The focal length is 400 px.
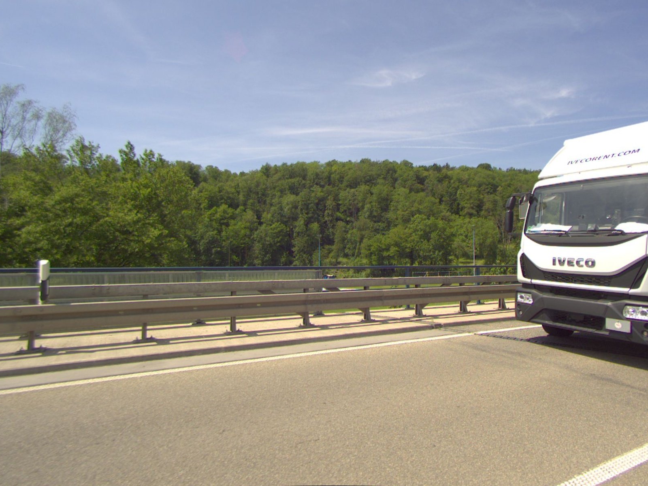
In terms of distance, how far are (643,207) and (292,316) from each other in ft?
21.8

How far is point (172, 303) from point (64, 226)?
65.8ft

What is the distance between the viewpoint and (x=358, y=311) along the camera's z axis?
28.2 ft

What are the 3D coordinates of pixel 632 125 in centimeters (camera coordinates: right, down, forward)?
(498, -182, 631)

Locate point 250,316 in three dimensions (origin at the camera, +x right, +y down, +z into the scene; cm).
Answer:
(-143, 137, 779)

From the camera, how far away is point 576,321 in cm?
741

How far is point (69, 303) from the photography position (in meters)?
5.31

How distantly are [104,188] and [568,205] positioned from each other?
2362 centimetres

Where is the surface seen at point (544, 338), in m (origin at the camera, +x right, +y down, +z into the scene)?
(3.67, 1.53, 6.51)

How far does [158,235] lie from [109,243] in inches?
122

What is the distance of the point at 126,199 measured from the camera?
22.3m

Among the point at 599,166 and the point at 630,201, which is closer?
the point at 630,201

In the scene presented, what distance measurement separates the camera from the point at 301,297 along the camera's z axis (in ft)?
22.8

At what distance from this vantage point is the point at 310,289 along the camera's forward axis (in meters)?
7.00

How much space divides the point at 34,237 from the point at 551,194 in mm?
21729

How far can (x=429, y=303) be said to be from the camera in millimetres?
10043

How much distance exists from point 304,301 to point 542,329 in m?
4.50

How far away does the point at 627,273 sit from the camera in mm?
5857

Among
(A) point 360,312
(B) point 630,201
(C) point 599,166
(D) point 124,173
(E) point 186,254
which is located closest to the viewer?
(B) point 630,201

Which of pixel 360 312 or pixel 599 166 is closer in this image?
pixel 599 166

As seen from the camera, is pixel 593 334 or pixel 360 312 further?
pixel 360 312

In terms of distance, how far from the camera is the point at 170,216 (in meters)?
26.0

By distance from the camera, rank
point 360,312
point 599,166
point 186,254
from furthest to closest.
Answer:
1. point 186,254
2. point 360,312
3. point 599,166
